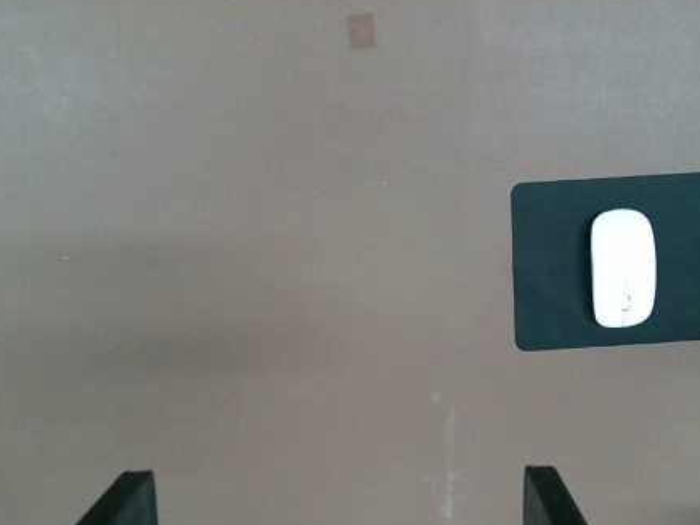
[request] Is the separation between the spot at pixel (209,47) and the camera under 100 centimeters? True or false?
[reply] true
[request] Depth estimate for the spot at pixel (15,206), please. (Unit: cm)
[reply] 59.1
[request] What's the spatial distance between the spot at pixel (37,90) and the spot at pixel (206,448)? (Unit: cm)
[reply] 37.3
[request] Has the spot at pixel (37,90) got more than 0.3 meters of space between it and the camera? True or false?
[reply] true
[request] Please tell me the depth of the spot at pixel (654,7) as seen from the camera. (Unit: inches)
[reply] 20.7
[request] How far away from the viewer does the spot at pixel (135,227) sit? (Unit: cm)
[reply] 58.9
